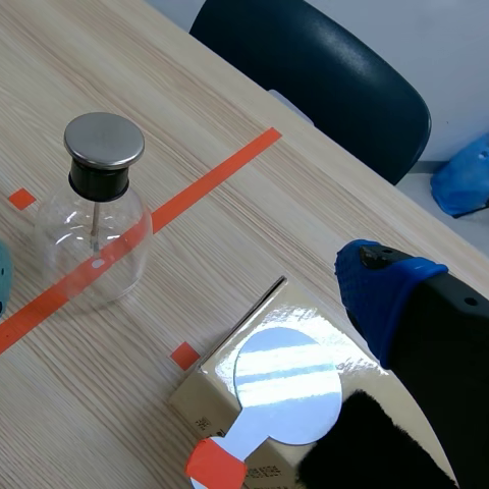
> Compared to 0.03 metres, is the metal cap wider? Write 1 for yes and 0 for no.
1
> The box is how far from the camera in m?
0.258
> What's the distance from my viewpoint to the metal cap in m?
0.254
